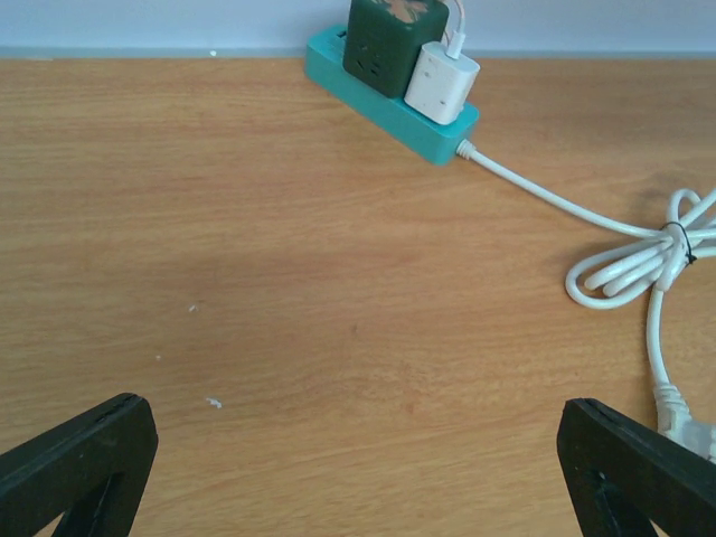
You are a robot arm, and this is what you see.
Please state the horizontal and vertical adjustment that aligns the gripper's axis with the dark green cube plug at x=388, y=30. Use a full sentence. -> Lining up the fingers on the dark green cube plug at x=388, y=30 means moving them 0.019 m right and 0.087 m up.
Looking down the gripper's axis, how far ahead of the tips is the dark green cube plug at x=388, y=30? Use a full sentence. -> To be level with the dark green cube plug at x=388, y=30, the gripper must still advance 0.271 m.
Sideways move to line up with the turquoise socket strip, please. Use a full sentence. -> The sideways correction needed to align the end effector with the turquoise socket strip is 0.056 m right.
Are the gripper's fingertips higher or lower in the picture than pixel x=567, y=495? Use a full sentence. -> In the picture, the gripper's fingertips appear higher than pixel x=567, y=495.
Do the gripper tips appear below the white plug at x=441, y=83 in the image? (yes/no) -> Yes.
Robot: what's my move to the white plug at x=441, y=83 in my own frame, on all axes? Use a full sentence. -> Using the gripper's own axes, the move from the fingertips to the white plug at x=441, y=83 is 0.057 m right, 0.053 m up and 0.267 m forward.
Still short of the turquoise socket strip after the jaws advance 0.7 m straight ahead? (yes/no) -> No
